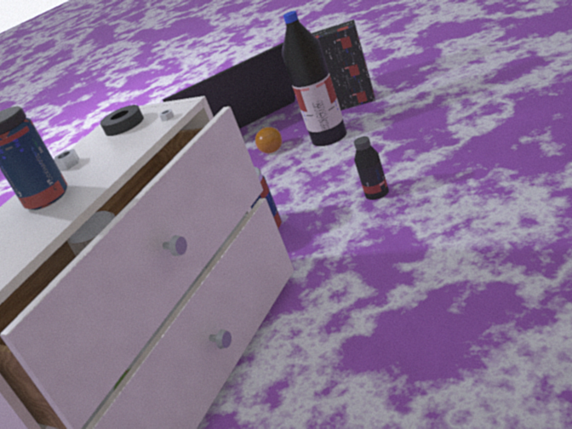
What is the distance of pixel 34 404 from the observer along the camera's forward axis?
730mm

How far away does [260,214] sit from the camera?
1058 millimetres

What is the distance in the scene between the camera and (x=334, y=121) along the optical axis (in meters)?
1.52

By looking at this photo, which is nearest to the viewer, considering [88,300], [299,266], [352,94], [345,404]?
[88,300]

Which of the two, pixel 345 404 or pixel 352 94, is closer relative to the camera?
pixel 345 404

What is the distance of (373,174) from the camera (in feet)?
4.11

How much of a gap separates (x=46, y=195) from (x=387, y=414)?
52.6cm

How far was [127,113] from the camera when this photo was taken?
1015 millimetres

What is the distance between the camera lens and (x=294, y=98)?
6.015 feet

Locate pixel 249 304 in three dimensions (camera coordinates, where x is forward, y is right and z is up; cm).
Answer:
(102.8, -5.7, -14.1)

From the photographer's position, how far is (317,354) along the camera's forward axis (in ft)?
3.21

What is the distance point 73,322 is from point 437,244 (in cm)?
62.7

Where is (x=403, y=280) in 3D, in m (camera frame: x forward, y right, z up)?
(1.057, 0.187, -0.105)

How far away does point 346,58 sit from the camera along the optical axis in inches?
63.61

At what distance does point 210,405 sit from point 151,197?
321mm

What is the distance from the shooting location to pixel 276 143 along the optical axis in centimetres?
158.1

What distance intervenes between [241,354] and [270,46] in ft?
5.25

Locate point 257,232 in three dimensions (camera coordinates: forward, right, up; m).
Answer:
(1.051, -0.046, -0.029)

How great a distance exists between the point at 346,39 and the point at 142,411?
1.08m

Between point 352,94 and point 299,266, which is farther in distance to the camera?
point 352,94

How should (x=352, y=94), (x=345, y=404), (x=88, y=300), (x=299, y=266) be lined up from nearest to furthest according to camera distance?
1. (x=88, y=300)
2. (x=345, y=404)
3. (x=299, y=266)
4. (x=352, y=94)

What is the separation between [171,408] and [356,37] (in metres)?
1.05
